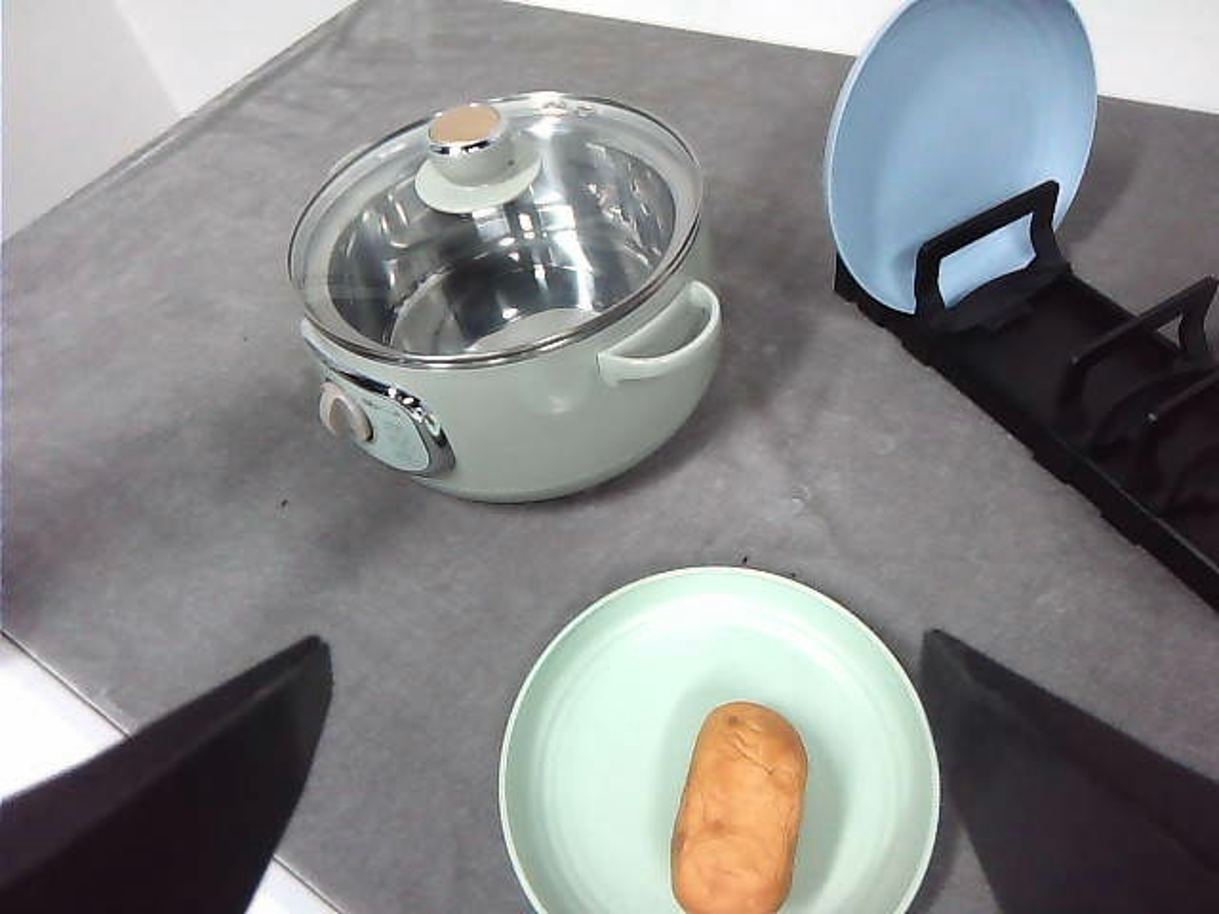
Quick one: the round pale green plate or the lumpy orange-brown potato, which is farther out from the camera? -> Probably the round pale green plate.
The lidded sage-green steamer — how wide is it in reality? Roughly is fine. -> Best guess: 21 centimetres.
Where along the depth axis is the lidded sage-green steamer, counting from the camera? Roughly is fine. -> It's about 58 centimetres away.
